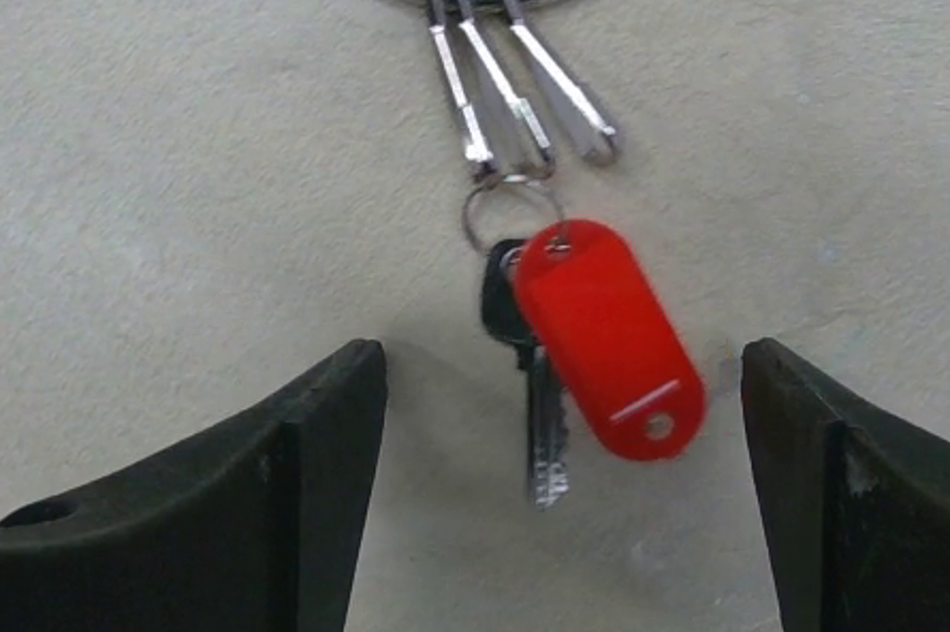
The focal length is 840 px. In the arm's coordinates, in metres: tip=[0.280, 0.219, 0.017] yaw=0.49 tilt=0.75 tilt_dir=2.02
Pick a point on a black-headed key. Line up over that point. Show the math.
Black-headed key: pixel (547, 438)
Spot straight below the gripper: (562, 352)
Gap right in the picture ~ -0.003 m
Gap up in the picture ~ -0.018 m
Picture right, in the arm's axes = (cos(yaw), sin(yaw)) = (cos(0.49), sin(0.49)) = (0.882, 0.471)
Picture up, in the arm's axes = (-sin(yaw), cos(yaw)) = (-0.471, 0.882)
Move = gap right * picture right + gap up * picture up = -0.003 * (0.882, 0.471) + (-0.018) * (-0.471, 0.882) = (0.006, -0.017) m
Goal = tip + move = (0.280, 0.219) + (0.006, -0.017) = (0.286, 0.202) m
Length of the move = sqrt(0.006**2 + (-0.017)**2) = 0.018 m
Lined up before moving (within 0.02 m)? 0.018 < 0.02, so yes
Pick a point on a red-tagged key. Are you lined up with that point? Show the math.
Red-tagged key: pixel (605, 336)
Spot straight below the gripper: (562, 352)
Gap right in the picture ~ 0.008 m
Gap up in the picture ~ 0.002 m
Picture right, in the arm's axes = (cos(yaw), sin(yaw)) = (cos(0.49), sin(0.49)) = (0.882, 0.471)
Picture up, in the arm's axes = (-sin(yaw), cos(yaw)) = (-0.471, 0.882)
Move = gap right * picture right + gap up * picture up = 0.008 * (0.882, 0.471) + 0.002 * (-0.471, 0.882) = (0.006, 0.006) m
Goal = tip + move = (0.280, 0.219) + (0.006, 0.006) = (0.286, 0.225) m
Length of the move = sqrt(0.006**2 + 0.006**2) = 0.008 m
Lined up (within 0.02 m)? 0.008 < 0.02, so yes
